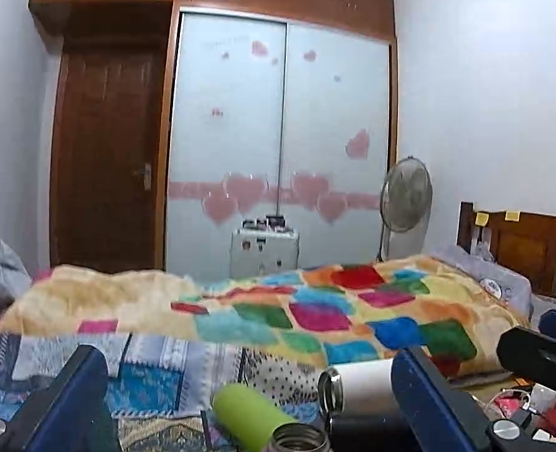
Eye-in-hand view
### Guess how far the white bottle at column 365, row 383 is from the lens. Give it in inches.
about 18.6 in

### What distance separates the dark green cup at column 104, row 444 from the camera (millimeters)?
about 324 mm

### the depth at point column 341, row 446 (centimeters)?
about 37.2 cm

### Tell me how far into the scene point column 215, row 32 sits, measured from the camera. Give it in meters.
about 2.213 m

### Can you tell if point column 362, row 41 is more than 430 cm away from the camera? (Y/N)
N

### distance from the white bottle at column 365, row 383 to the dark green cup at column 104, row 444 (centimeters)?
about 33.5 cm

